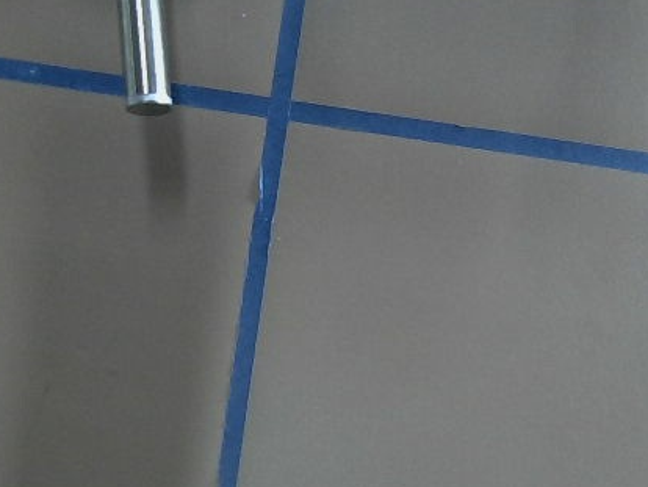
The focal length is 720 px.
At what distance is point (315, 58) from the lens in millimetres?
351

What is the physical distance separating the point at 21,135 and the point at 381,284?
0.611 ft

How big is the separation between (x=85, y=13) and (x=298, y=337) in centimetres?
18.5

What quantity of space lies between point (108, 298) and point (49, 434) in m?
0.073

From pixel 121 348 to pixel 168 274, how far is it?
0.042 meters

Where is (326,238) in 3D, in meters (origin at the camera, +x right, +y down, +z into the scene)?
(0.001, -0.002, 0.352)

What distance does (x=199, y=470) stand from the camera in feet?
1.161

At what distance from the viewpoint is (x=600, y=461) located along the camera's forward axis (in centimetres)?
35.0

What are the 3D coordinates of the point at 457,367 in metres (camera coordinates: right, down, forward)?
(0.066, 0.061, 0.351)

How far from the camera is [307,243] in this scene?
1.155 feet

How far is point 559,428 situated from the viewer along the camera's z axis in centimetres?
35.0

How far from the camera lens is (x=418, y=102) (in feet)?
1.150

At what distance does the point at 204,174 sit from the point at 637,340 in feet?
0.746

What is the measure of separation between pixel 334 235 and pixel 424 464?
12.1cm

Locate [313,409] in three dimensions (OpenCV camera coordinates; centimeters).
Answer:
(-0.5, 8.1, 35.2)

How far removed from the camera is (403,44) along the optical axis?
1.151 feet

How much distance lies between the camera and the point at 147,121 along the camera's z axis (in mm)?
353

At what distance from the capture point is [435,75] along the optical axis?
350 mm
